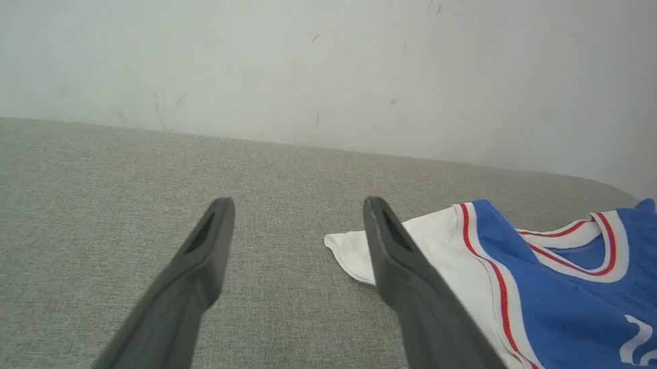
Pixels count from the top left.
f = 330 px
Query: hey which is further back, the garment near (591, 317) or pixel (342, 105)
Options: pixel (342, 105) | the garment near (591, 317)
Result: pixel (342, 105)
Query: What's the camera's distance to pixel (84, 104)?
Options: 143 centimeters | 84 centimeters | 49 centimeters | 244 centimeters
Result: 49 centimeters
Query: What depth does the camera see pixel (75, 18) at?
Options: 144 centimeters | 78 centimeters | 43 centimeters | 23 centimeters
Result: 43 centimeters
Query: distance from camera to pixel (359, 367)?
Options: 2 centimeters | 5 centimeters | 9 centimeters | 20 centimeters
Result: 20 centimeters
